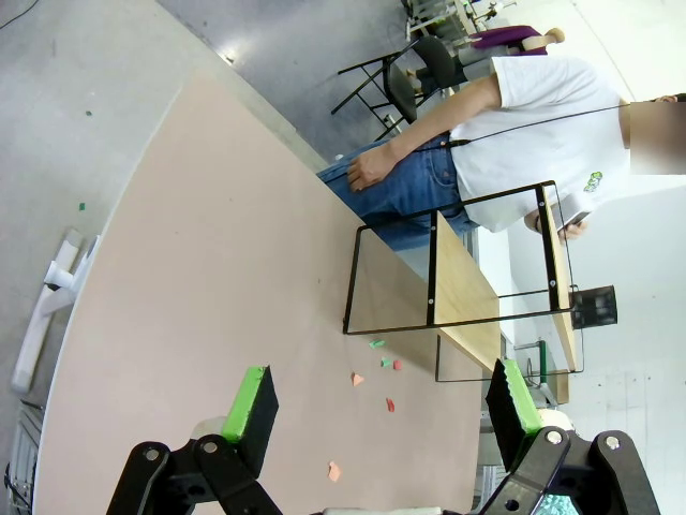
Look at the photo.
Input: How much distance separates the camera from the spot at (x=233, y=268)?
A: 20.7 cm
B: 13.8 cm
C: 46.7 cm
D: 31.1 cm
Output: C
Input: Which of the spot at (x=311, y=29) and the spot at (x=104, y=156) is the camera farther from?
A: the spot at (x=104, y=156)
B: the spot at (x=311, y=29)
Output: B
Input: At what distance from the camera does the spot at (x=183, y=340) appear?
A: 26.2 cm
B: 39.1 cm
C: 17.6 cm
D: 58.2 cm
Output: B
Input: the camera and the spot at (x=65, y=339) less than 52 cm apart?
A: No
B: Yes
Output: B
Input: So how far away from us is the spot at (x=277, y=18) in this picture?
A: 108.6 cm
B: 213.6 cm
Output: B
